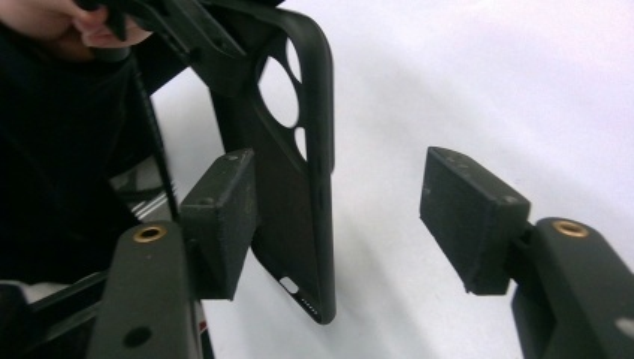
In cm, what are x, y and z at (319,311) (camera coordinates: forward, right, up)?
(19.0, 0.2, -7.8)

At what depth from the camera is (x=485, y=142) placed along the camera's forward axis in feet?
0.80

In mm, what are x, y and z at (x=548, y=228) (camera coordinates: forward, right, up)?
(70, 51, -11)

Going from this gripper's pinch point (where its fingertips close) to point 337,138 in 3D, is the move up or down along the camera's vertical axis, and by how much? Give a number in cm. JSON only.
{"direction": "up", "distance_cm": 4.4}

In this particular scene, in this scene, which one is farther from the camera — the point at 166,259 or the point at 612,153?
the point at 612,153

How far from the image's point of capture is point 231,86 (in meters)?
0.13

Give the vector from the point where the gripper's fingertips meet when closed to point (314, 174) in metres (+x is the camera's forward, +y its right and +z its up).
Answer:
(0.017, -0.010, 0.008)

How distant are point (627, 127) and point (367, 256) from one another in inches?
7.47

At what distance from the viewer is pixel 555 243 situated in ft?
0.21

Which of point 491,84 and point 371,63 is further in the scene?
point 371,63

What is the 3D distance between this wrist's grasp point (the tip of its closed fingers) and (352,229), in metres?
0.14

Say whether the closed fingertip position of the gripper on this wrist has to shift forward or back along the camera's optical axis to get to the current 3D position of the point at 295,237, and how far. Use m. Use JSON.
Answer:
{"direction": "forward", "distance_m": 0.056}

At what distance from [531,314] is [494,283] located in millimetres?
13

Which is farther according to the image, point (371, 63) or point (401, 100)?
point (371, 63)

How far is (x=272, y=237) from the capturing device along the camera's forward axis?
19.1 cm

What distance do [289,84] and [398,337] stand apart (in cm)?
27.6

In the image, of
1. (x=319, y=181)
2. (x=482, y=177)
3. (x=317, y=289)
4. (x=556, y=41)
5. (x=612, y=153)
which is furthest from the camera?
(x=556, y=41)

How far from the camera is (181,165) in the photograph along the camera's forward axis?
36.5 centimetres

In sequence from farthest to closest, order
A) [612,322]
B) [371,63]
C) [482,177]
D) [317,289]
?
[371,63], [317,289], [482,177], [612,322]

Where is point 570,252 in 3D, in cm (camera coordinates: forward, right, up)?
(6.3, 5.0, -1.4)

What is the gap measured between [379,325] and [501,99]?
0.641 ft

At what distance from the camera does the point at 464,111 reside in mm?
263

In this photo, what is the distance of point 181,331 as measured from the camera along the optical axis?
0.05m

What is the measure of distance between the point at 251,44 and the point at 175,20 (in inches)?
1.15

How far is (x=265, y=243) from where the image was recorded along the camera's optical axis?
0.20 meters

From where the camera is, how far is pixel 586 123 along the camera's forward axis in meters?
0.22

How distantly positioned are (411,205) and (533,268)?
0.17 meters
